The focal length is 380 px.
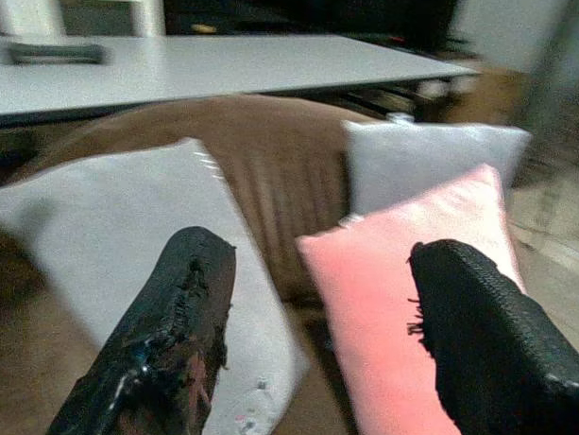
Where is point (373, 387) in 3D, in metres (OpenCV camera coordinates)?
(0.096, 0.194, 0.441)

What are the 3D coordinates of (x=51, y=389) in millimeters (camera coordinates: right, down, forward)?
(-253, 182, 416)

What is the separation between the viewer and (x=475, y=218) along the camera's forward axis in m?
0.510

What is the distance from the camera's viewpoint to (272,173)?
2.266ft

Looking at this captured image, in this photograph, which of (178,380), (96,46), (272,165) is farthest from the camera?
(96,46)

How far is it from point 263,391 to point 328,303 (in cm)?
13.7

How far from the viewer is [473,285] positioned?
0.074m

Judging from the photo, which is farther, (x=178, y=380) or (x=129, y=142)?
(x=129, y=142)

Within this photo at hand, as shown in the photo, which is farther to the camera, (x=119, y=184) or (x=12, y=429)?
(x=119, y=184)

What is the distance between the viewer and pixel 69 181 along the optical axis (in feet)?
1.570

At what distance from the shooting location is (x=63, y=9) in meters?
1.110

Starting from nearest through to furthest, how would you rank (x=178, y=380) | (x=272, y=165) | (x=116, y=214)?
(x=178, y=380) → (x=116, y=214) → (x=272, y=165)

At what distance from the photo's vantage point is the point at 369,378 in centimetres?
44.4

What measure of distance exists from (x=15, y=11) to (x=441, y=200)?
3.966 feet

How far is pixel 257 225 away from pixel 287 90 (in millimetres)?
373

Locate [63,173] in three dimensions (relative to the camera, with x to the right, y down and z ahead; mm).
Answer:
(-278, -54, 478)

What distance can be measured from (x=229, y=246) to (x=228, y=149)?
1.886ft

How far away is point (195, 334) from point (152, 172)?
49.9cm

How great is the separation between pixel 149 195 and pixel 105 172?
0.199 feet

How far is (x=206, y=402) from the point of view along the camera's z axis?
70 millimetres

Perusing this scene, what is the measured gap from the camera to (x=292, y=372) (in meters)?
0.547

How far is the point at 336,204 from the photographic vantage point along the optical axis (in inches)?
28.39

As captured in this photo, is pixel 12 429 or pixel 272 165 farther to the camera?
pixel 272 165
